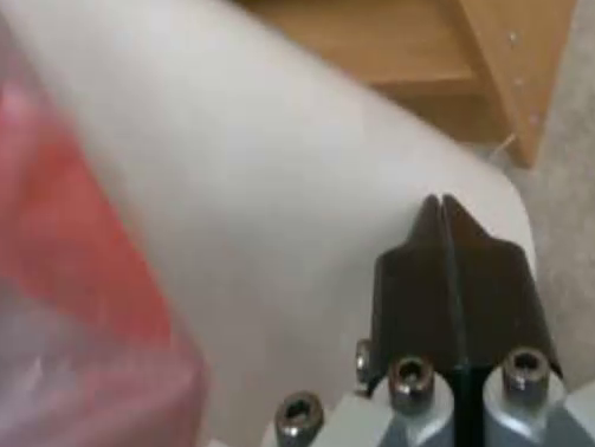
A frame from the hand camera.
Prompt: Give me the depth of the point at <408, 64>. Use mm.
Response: 403 mm

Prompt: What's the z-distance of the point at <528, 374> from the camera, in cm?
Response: 8.7 cm

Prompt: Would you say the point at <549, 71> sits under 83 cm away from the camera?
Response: yes

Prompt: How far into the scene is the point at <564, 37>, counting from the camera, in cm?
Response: 41.0 cm

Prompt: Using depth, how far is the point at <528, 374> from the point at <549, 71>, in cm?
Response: 35.9 cm

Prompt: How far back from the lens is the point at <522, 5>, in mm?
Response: 369 mm

